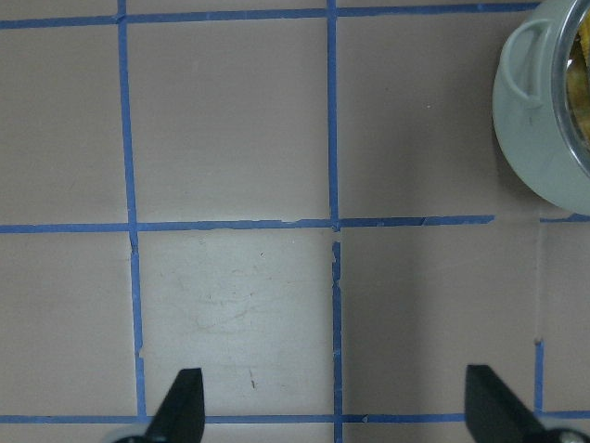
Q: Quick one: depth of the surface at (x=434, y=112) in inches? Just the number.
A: 19.3
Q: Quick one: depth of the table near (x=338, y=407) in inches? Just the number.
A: 20.6
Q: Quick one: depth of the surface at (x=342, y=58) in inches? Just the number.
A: 19.3
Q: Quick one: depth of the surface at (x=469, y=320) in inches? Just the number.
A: 20.0
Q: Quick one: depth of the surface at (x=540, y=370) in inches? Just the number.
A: 20.1
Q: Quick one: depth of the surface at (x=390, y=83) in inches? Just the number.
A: 19.3
